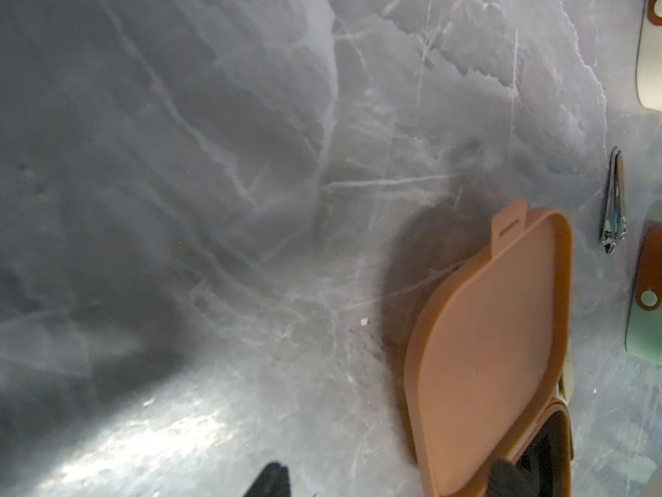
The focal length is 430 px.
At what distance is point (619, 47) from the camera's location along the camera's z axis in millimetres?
228

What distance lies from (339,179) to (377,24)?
46 millimetres

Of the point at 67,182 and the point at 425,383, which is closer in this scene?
the point at 67,182

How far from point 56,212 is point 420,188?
10.4 centimetres

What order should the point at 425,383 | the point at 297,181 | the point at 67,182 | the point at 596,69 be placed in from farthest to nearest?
the point at 596,69, the point at 425,383, the point at 297,181, the point at 67,182

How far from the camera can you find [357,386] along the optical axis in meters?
0.153

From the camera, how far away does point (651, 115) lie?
27.7 centimetres

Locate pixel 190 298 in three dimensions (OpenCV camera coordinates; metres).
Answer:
(-0.034, 0.011, 0.114)

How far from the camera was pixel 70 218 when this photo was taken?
9.7cm

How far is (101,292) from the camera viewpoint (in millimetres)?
103

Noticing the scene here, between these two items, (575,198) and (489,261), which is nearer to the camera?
(489,261)

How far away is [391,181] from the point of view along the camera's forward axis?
14.4 centimetres

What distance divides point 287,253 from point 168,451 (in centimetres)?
5.5

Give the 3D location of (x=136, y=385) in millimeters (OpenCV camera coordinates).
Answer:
(-45, 30, 111)

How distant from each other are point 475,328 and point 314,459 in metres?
0.074

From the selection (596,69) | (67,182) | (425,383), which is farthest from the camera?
(596,69)

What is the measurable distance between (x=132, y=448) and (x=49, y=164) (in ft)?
0.210

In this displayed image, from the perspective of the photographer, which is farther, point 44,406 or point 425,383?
point 425,383

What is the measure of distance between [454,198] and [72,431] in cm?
13.3

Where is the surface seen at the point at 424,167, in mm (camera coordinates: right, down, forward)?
(34, -27, 152)

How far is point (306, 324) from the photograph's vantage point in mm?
135

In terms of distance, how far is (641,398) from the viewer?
0.385 metres

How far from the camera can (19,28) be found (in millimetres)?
87
